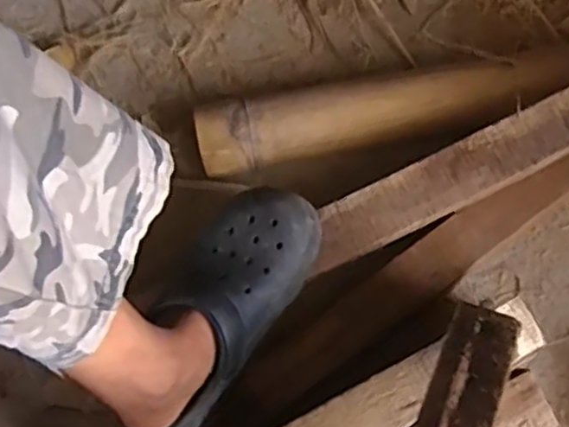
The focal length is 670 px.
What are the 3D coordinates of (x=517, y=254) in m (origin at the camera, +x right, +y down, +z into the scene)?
(0.273, 0.048, 0.766)

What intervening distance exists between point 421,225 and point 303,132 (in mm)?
182

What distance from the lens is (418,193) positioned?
72.5 centimetres

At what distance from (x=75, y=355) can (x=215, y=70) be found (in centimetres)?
48.0

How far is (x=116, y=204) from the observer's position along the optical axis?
480 millimetres

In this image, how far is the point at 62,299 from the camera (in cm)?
44.8

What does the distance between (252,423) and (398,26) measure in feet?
1.75

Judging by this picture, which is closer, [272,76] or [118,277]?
[118,277]

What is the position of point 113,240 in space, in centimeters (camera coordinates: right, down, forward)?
(-11.9, 1.9, 48.9)

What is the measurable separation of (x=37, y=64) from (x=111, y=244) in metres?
0.14

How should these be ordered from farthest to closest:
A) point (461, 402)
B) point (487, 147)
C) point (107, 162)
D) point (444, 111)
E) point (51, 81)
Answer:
point (444, 111), point (487, 147), point (461, 402), point (107, 162), point (51, 81)

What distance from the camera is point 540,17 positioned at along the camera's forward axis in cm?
88.2

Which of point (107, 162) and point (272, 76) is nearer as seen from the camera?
point (107, 162)

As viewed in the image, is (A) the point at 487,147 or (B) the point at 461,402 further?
(A) the point at 487,147

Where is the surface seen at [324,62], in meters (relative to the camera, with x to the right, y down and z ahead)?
(0.053, -0.196, 0.882)

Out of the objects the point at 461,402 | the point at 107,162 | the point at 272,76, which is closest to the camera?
the point at 107,162

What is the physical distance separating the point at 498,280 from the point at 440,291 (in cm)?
8.9

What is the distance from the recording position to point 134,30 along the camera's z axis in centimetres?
89.2

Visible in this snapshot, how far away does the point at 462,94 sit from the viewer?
0.80 meters

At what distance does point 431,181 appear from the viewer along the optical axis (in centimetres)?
72.6

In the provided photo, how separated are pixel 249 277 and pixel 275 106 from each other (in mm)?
244

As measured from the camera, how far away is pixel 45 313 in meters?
0.44

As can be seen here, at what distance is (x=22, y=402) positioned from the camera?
0.75 m
